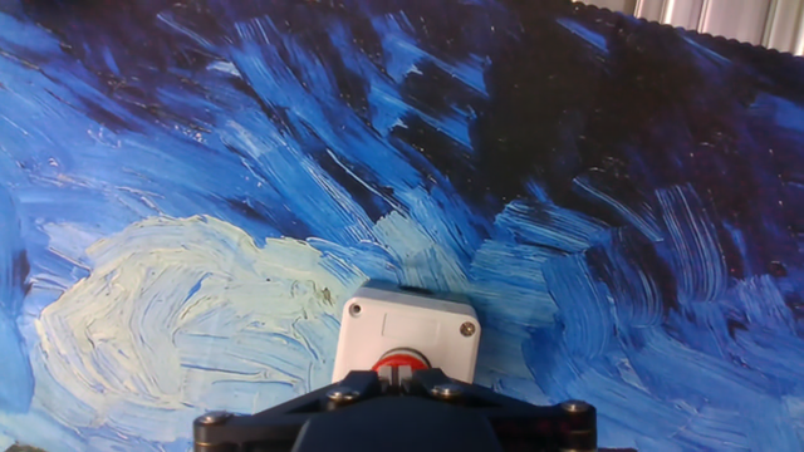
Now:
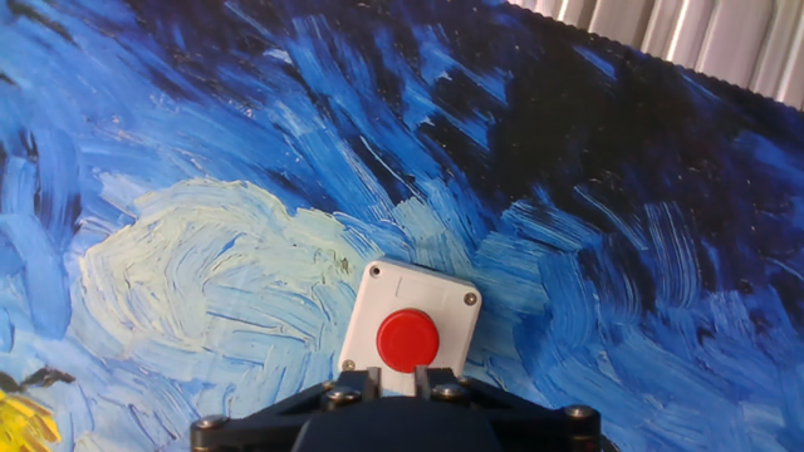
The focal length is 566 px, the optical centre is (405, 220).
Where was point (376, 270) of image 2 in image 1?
[356, 308]
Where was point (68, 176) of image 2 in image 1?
[9, 231]
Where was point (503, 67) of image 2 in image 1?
[479, 52]
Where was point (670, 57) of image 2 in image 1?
[668, 19]
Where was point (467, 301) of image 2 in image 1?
[465, 332]
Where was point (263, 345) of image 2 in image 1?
[247, 394]
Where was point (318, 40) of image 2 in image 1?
[266, 46]
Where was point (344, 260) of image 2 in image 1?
[326, 290]
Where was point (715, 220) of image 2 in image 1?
[736, 198]
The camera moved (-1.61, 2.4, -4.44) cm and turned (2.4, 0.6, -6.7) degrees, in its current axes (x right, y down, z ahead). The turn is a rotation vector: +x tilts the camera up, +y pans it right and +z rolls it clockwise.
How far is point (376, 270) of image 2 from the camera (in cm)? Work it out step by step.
In image 1: (356, 308)
Lens distortion: small
Corrected for the turn = (356, 308) rotated by (-2.4, -0.6, 6.7) degrees = (338, 326)
Shift in y = 326 − 270 = 56 px
Pixels from centre = 326 − 220 = 106 px
Depth = (focal length × move down − pixels from centre × move ahead) / shift = (566 × 2.4 − 106 × (-4.44)) / 56 = (1358.4 − (-470.64)) / 56 = 1829.04 / 56 = 32.7 cm
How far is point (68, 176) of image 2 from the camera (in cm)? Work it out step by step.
In image 1: (9, 231)
Lens distortion: small
Corrected for the turn = (9, 231) rotated by (-2.4, -0.6, 6.7) degrees = (0, 208)
Shift in x = 0 − 68 = -68 px
Pixels from centre = 0 − 405 = -405 px
Depth = (focal length × move right − pixels from centre × move ahead) / shift = (566 × (-1.61) − (-405) × (-4.44)) / (-68) = (-911.26 − 1798.2) / (-68) = -2709.46 / (-68) = 39.8 cm
